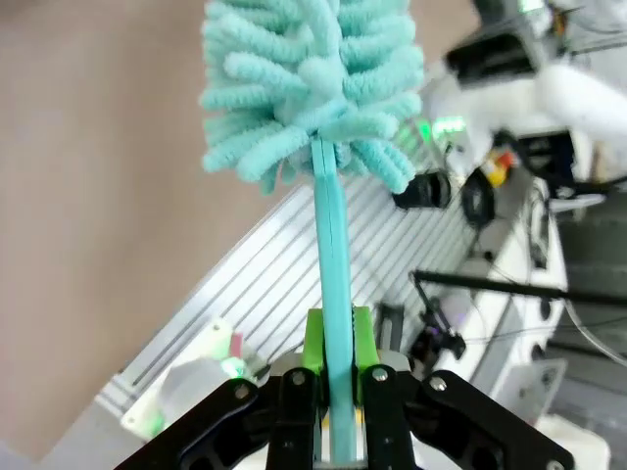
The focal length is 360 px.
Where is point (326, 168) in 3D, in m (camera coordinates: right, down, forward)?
(0.004, -0.024, 0.116)

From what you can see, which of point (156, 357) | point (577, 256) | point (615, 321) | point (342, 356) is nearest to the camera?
point (342, 356)

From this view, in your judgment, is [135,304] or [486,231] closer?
[135,304]

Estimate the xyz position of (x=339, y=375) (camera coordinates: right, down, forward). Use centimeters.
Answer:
(0.8, 4.6, 11.7)

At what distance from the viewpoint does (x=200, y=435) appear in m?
0.082

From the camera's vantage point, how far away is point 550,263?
3.361ft

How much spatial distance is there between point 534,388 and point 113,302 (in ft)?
3.161

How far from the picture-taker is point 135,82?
1.076 feet

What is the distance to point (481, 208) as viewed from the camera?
91.5 cm

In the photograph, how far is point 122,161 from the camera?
0.330 meters

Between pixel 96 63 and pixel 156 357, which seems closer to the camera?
pixel 96 63

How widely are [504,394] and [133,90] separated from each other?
3.501 feet

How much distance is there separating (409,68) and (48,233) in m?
0.354

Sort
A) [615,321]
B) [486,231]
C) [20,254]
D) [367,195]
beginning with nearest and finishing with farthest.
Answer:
1. [20,254]
2. [367,195]
3. [486,231]
4. [615,321]

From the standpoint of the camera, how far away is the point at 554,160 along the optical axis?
2.044 metres

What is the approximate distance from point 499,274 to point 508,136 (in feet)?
1.176

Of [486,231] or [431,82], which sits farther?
[486,231]

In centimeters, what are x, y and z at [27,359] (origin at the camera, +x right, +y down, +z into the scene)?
(-30.5, 12.6, 27.3)

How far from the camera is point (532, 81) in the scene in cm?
59.8

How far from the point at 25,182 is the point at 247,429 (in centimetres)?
34.2

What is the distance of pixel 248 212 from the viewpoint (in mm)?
415

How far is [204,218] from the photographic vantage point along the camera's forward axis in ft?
1.264
